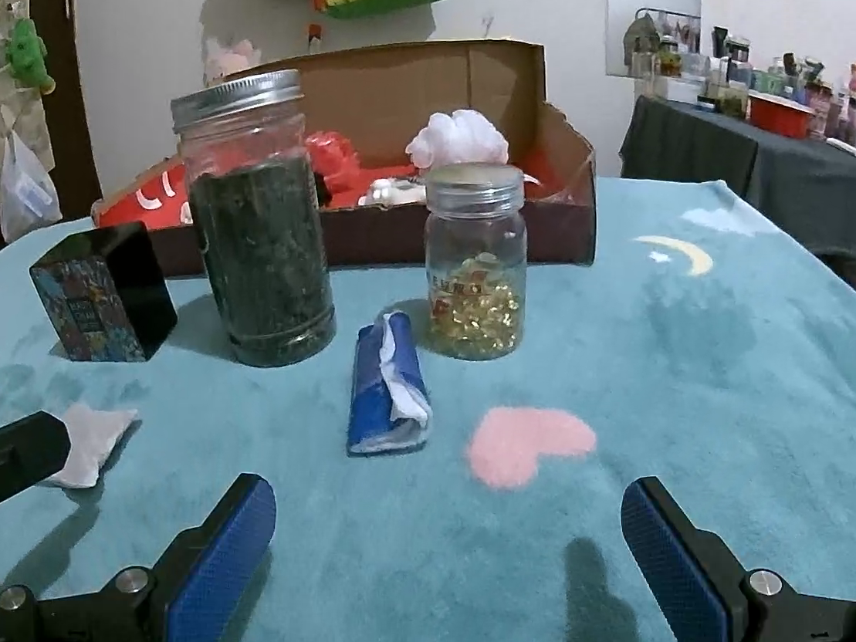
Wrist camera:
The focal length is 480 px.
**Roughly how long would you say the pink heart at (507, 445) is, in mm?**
45 millimeters

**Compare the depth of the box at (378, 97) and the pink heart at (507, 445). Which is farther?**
the box

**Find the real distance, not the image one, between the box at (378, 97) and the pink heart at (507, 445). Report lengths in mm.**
428 millimeters

